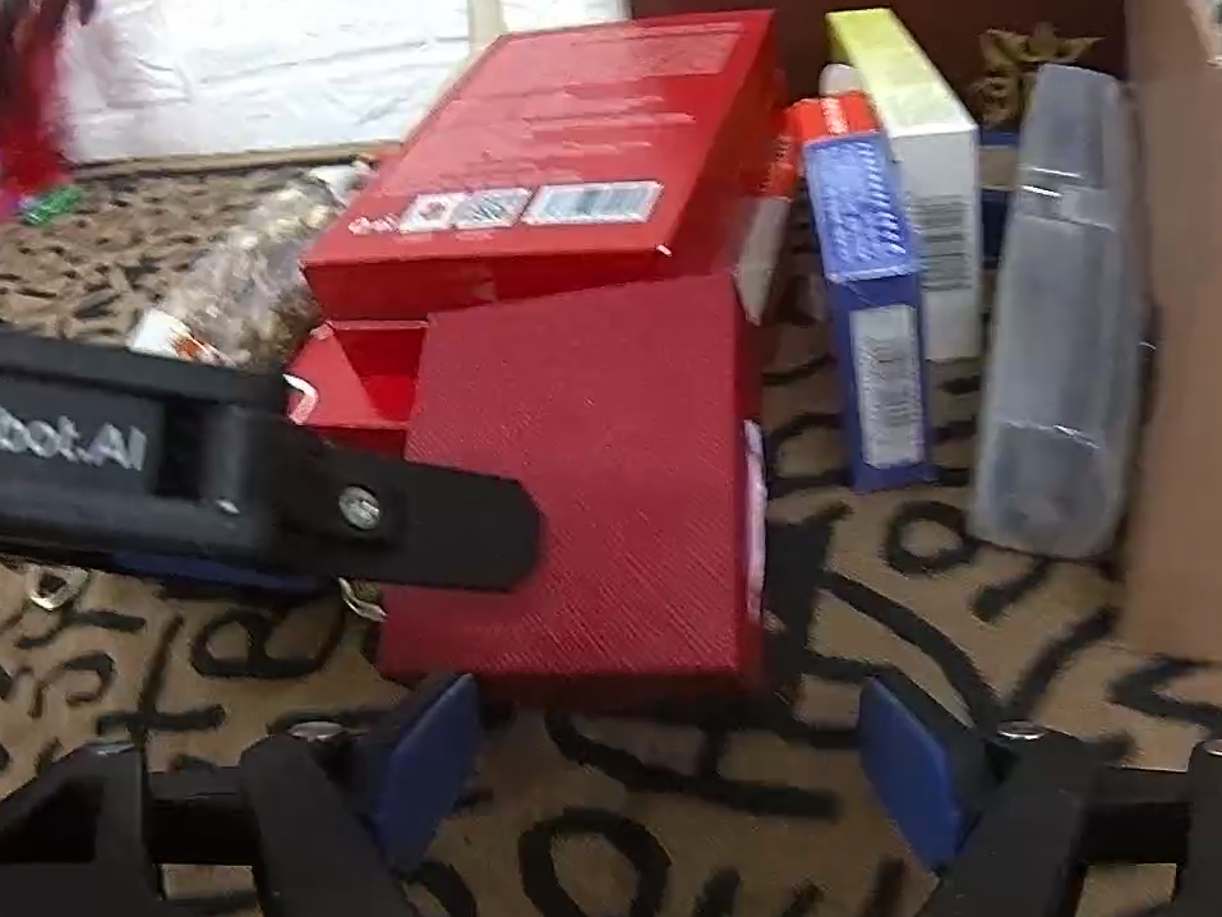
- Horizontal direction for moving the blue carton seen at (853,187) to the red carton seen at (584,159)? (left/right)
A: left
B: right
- A
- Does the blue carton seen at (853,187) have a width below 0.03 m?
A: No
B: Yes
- B
